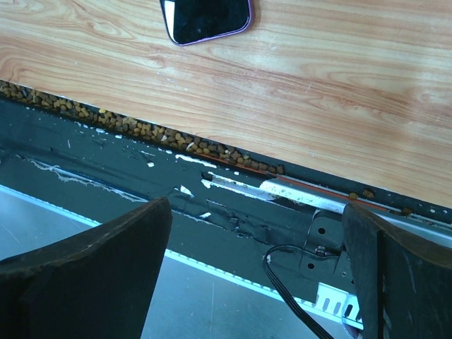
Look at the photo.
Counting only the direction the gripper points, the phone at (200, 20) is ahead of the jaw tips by 14.3 centimetres.
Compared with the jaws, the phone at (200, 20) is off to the left.
